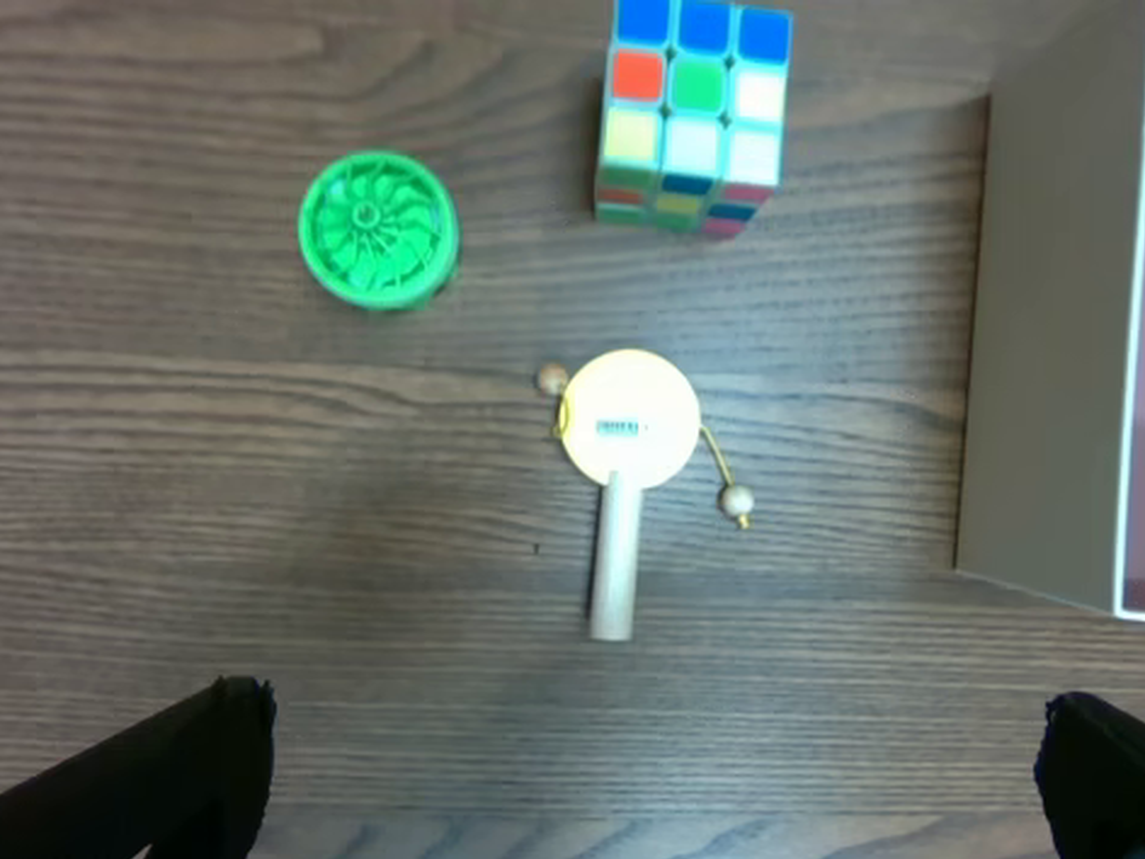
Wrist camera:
What's the minimum gripper opening that fits around the green toy (centimetres)?

Approximately 5.1 centimetres

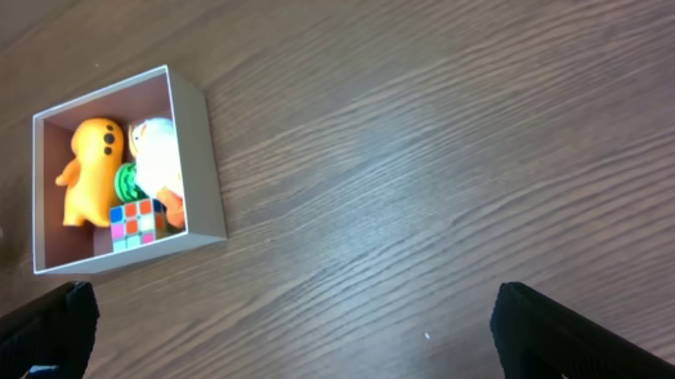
What's the minimum gripper opening that fits around the multicoloured plastic puzzle cube (centimetres)?

Approximately 6.5 centimetres

